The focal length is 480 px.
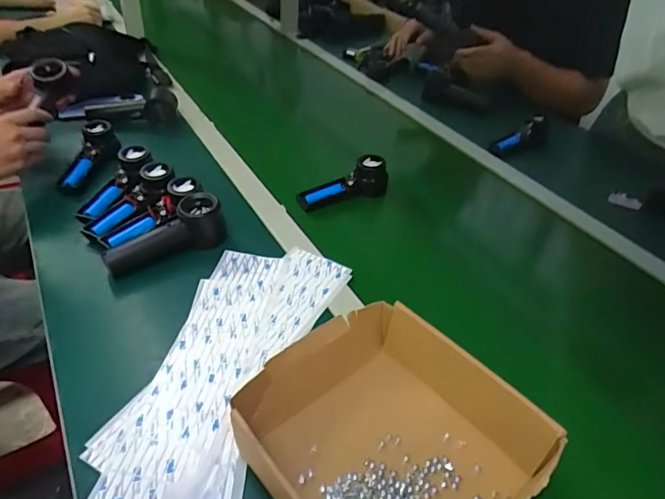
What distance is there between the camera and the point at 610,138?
103.7 centimetres

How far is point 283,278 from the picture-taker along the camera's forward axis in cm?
62.7

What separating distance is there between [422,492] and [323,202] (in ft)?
1.53

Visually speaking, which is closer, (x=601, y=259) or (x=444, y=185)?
(x=444, y=185)

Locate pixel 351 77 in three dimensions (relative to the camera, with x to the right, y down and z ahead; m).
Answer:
(0.054, -0.486, 1.355)

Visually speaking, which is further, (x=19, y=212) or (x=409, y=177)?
(x=409, y=177)

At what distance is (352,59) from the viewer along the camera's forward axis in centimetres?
138.9

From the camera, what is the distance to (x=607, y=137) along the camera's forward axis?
1038mm

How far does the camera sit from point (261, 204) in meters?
0.77

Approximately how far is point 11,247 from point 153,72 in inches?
20.14

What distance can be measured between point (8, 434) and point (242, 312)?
100.3 cm

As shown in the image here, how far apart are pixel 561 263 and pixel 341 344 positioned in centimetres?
152.0

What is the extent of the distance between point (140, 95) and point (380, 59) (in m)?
0.61

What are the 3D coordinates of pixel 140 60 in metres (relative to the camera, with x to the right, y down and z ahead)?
(-0.472, -0.466, 1.185)

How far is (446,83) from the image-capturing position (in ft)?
3.86

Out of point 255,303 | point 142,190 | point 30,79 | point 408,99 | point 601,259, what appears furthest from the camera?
point 601,259

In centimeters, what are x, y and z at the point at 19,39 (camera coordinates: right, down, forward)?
(-75.8, -51.0, 116.5)

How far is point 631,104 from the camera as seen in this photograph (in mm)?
982

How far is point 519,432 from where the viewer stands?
43.6 centimetres

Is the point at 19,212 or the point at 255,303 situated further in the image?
the point at 19,212

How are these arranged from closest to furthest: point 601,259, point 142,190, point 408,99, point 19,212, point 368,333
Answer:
point 368,333 → point 142,190 → point 19,212 → point 408,99 → point 601,259

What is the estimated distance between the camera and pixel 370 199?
796mm

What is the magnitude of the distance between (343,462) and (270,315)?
0.20 m
